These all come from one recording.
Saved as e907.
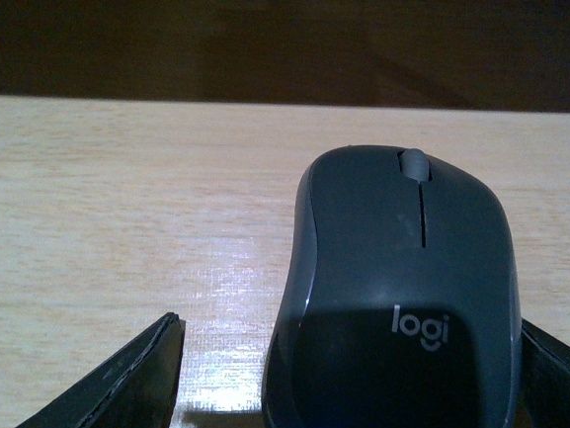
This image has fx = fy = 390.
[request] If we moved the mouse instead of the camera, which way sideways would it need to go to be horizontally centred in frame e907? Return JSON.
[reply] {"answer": "left"}
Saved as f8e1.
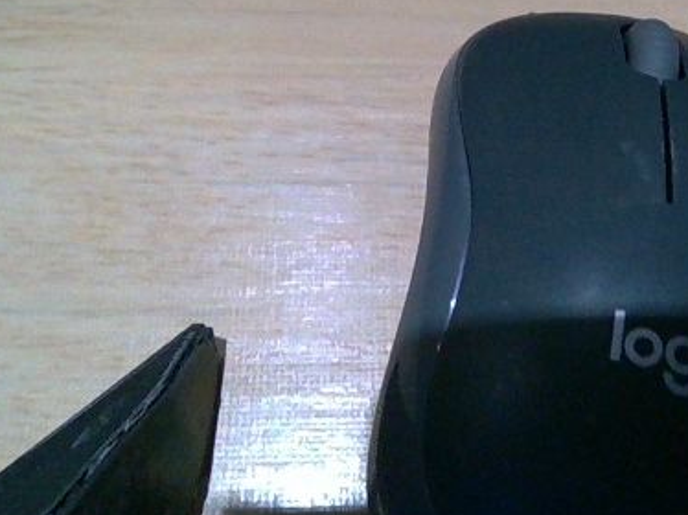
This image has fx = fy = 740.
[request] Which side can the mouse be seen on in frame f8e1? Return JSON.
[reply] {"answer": "right"}
